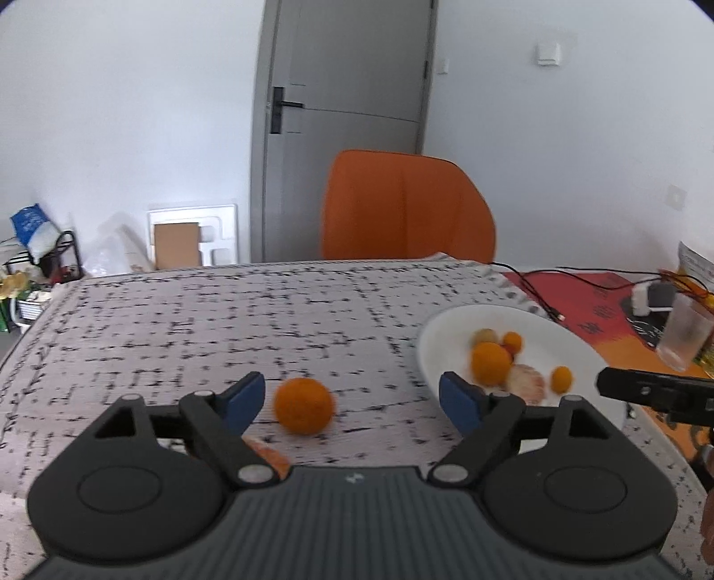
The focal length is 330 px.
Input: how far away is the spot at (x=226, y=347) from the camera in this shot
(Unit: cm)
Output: 29.3 cm from the camera.
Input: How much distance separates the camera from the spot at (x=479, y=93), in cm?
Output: Approximately 114.8 cm.
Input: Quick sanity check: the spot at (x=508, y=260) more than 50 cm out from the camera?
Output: yes
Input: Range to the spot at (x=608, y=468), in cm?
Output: Around 4.9 cm.
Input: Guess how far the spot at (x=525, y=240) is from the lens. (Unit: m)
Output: 1.060 m from the camera.
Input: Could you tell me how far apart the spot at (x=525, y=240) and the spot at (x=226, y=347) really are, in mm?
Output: approx 1088 mm
